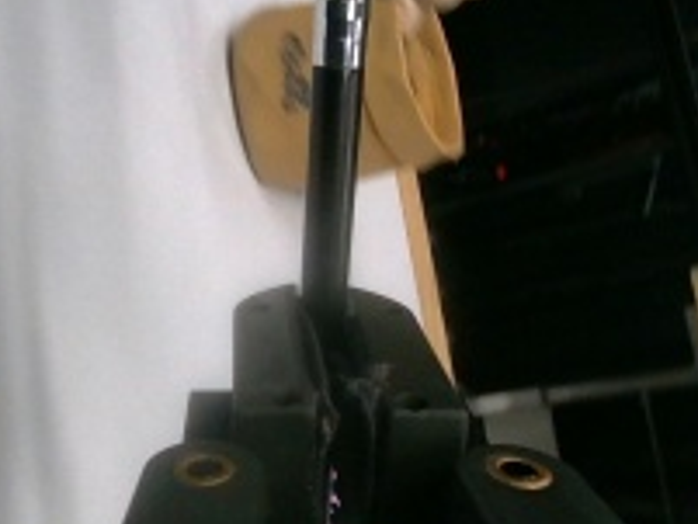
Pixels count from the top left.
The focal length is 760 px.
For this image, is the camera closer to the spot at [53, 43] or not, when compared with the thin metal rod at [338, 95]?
No
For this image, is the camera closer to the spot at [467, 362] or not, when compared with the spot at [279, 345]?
No
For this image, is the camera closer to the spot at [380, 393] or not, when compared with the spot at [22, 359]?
Yes
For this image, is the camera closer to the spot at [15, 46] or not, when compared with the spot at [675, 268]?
Yes
